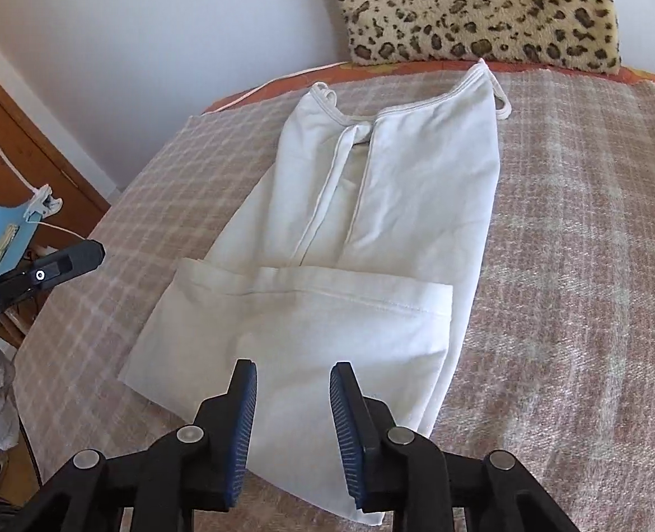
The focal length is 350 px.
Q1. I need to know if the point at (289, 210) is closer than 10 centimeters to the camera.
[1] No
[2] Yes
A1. 1

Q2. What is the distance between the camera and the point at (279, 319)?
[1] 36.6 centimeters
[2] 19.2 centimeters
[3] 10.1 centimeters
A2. 2

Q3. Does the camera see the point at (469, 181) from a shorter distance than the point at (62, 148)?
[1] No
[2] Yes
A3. 2

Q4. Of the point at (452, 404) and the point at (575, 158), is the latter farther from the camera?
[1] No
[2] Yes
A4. 2

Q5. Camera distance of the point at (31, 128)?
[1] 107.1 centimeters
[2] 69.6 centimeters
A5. 1

